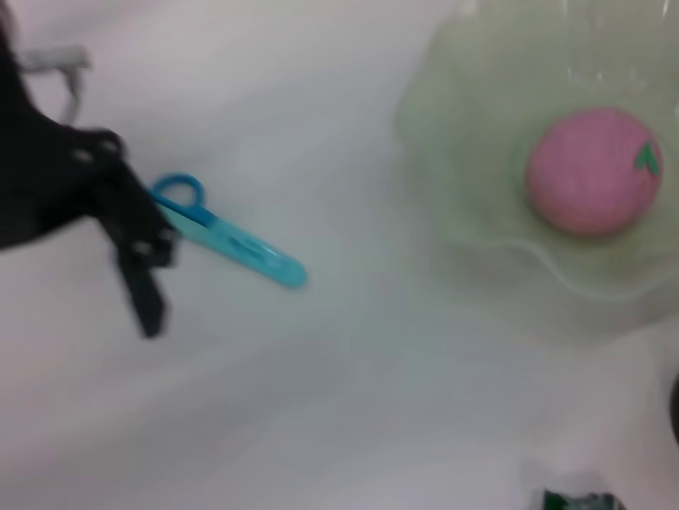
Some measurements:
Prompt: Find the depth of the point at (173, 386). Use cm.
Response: 33.2

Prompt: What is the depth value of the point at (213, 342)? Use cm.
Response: 34.3

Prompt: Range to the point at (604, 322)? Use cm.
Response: 32.2

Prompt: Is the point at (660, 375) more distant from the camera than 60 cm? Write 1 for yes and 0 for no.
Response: 0

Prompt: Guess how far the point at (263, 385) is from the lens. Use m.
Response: 0.327

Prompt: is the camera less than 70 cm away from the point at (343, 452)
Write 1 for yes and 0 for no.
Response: 1

